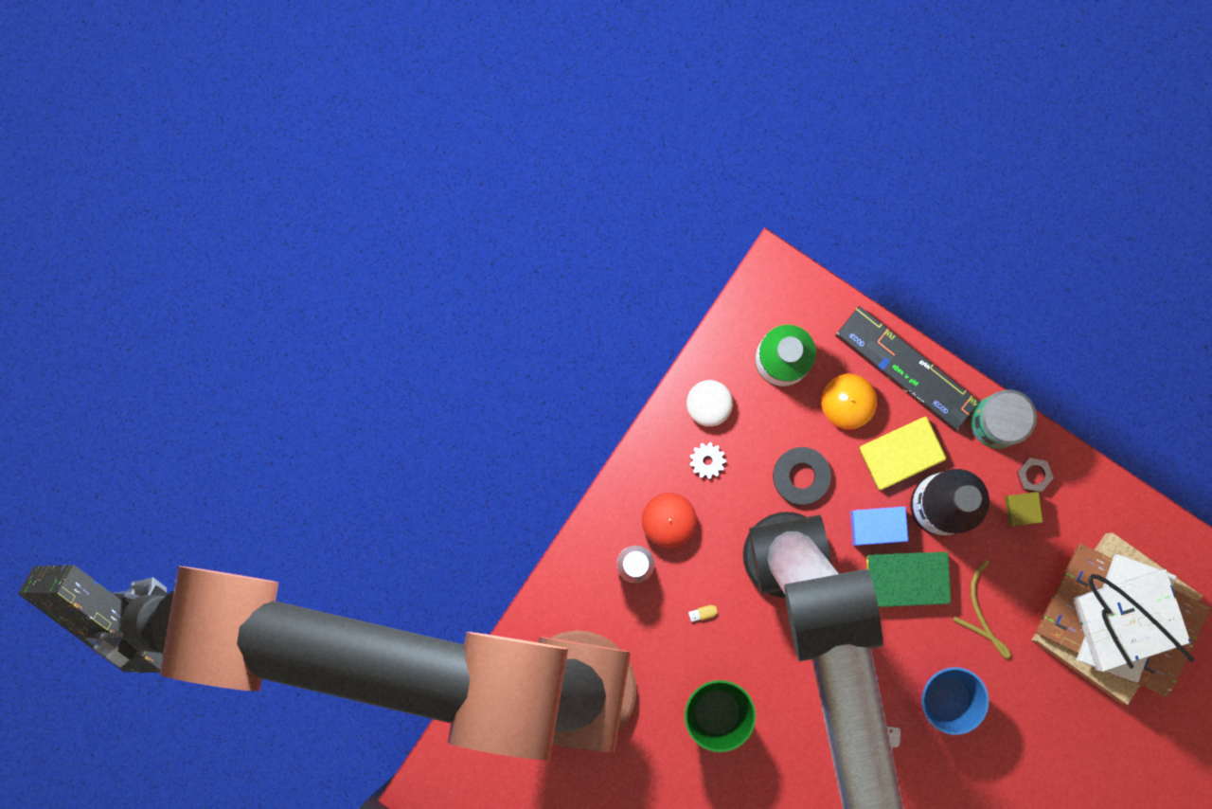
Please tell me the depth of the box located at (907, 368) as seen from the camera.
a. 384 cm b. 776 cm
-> a
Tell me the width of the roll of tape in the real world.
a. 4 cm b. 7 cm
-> b
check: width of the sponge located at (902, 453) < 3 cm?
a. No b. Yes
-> a
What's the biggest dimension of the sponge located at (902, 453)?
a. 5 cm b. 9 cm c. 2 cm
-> b
